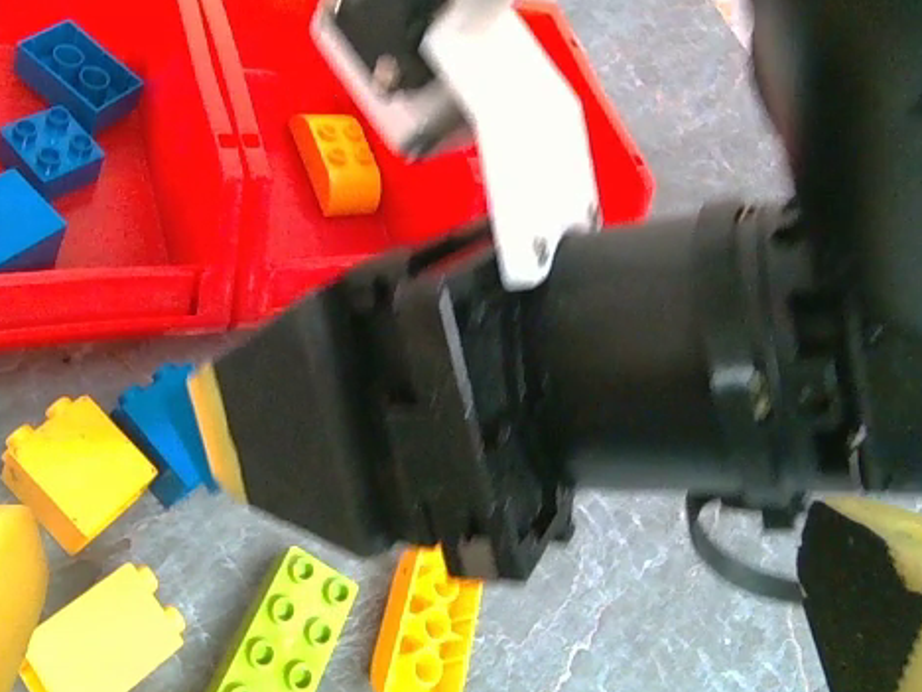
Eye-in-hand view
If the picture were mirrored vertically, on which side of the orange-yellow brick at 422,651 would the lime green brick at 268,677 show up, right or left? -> left
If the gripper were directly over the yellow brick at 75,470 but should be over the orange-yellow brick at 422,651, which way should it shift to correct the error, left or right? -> right
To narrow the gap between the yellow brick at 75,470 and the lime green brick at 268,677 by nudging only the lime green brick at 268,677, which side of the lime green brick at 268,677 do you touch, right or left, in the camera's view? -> right
